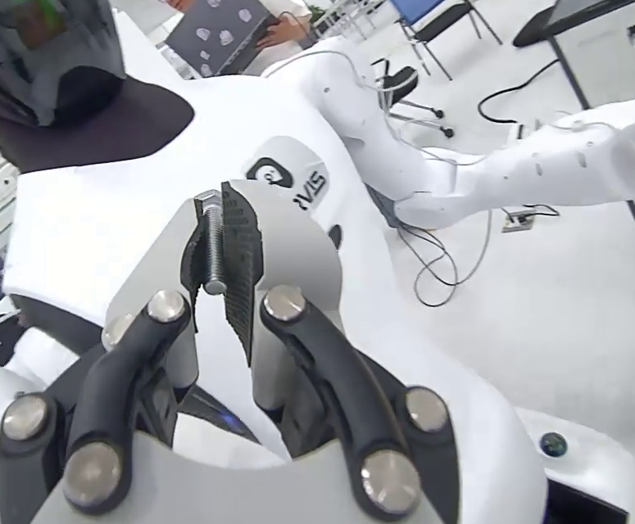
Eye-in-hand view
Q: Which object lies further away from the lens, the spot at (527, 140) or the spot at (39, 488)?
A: the spot at (527, 140)
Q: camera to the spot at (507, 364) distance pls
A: 138.1 centimeters
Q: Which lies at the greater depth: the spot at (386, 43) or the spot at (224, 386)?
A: the spot at (386, 43)
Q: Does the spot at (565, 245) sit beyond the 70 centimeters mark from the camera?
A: yes
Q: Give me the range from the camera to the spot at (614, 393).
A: 113.3 centimeters
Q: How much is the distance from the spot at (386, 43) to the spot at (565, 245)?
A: 382.9 centimeters
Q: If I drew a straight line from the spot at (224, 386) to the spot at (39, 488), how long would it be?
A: 22.6 centimeters
